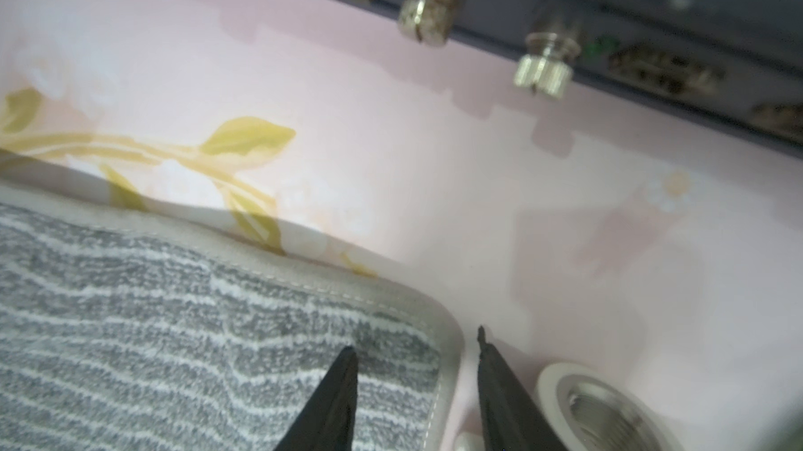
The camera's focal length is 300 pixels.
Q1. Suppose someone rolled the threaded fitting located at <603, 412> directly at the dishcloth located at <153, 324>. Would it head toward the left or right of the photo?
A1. left

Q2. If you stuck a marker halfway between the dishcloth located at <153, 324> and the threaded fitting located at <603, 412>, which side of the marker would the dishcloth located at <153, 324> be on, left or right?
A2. left

